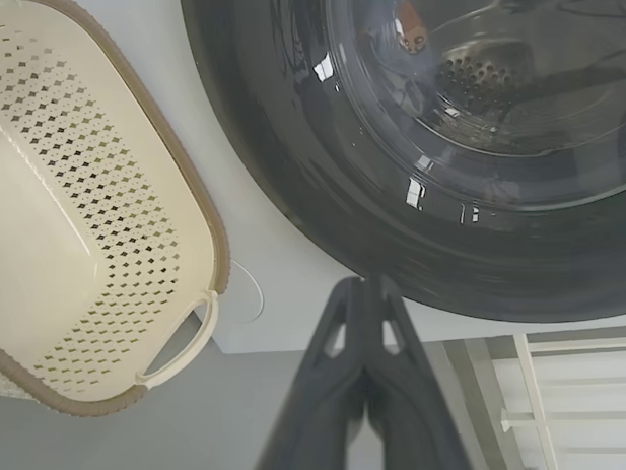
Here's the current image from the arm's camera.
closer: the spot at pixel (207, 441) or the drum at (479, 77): the drum at (479, 77)
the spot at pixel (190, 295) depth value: 477 mm
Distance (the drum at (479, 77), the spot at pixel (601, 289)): 189 mm
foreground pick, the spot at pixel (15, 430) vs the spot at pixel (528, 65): the spot at pixel (528, 65)
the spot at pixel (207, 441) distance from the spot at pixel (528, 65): 551 mm
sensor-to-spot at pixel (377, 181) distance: 395 mm
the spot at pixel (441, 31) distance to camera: 352 mm
